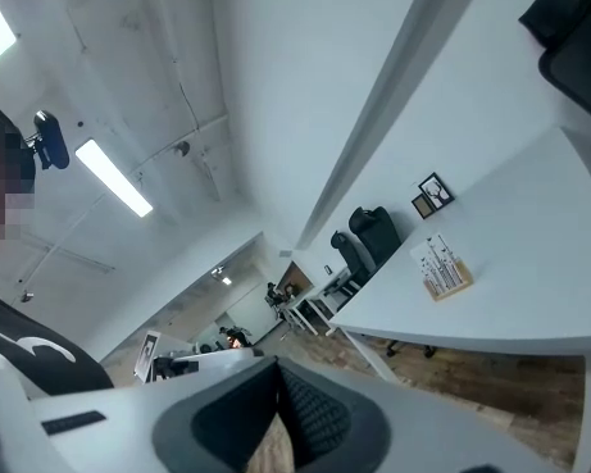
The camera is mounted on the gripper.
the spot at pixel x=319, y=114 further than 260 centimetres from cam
no
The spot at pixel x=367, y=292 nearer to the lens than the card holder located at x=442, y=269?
no
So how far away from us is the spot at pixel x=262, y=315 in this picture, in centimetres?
433.6 centimetres
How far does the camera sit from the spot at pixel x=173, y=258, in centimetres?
285.0 centimetres
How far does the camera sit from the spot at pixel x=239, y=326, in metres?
4.134 metres
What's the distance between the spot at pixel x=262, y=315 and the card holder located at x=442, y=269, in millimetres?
4519 millimetres
